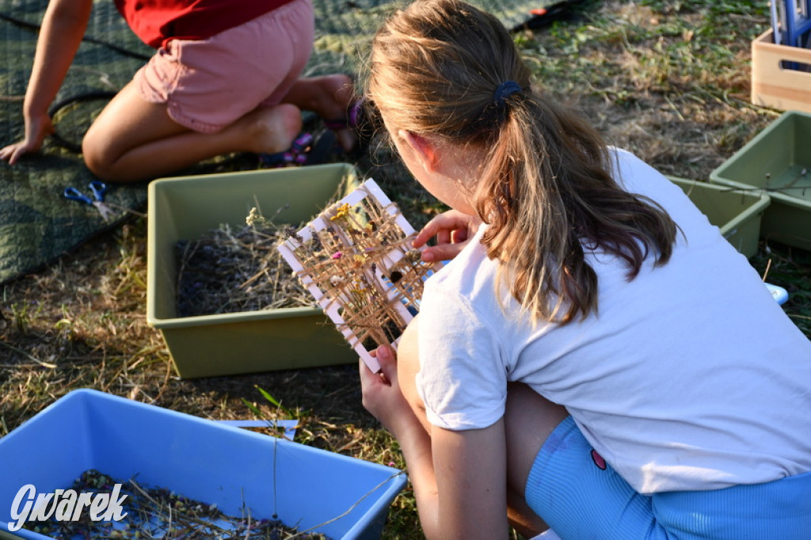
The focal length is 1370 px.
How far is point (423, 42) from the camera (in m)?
1.612
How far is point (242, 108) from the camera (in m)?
2.425
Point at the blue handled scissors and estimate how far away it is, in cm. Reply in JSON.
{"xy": [95, 200], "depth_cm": 239.6}
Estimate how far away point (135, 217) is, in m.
2.425
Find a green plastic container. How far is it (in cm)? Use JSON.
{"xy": [241, 328], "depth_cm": 200.2}
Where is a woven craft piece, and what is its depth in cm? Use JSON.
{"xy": [361, 268], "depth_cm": 187.4}
